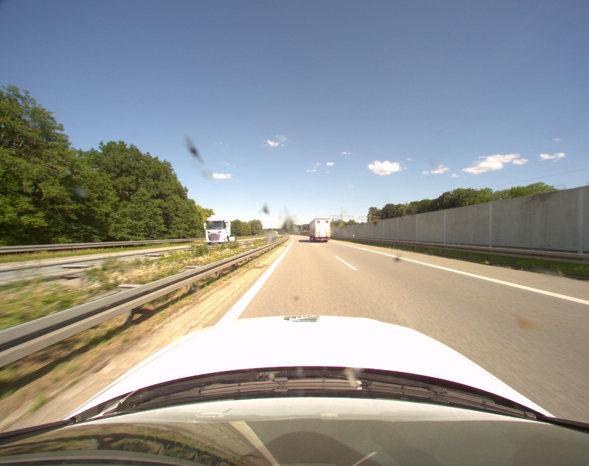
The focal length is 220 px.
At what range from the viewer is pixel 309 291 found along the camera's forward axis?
5946mm

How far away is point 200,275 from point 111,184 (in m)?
55.2

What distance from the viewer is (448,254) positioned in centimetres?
1384

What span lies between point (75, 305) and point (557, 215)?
15.3 m

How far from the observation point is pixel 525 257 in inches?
344

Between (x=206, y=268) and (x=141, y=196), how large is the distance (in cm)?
4836

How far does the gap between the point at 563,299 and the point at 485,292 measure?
4.42 feet

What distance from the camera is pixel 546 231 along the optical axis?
9.88 metres

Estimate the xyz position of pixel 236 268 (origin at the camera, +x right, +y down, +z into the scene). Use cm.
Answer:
(-259, 152, 920)

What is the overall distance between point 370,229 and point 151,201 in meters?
41.7

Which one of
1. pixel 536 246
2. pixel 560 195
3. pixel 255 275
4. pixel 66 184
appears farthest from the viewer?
pixel 66 184

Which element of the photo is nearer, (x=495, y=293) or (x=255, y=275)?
(x=495, y=293)

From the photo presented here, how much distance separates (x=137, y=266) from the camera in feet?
15.1

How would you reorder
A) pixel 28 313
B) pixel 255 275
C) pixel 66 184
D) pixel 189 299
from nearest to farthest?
pixel 28 313, pixel 189 299, pixel 255 275, pixel 66 184

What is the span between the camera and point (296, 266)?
411 inches

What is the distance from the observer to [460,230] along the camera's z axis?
1519cm

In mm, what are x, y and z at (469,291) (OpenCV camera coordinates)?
(4312, 1486, 5558)

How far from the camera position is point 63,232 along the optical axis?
38187 mm

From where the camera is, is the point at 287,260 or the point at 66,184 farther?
the point at 66,184

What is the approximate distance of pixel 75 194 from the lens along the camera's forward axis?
37.9 meters

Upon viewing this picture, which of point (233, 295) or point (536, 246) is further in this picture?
point (536, 246)

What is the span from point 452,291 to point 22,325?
7.57 metres

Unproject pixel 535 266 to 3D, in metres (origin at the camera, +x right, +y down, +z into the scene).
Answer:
(9.23, 1.33, 8.59)
